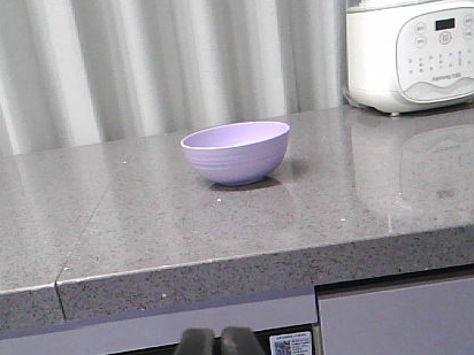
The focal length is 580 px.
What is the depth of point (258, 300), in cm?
53.6
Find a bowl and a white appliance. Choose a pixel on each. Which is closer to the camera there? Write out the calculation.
Bowl: pixel (232, 154), depth ≈ 65.1 cm
White appliance: pixel (419, 26), depth ≈ 85.6 cm
Depths: 65.1 < 85.6
Answer: bowl
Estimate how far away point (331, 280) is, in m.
0.52
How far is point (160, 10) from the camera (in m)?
1.07
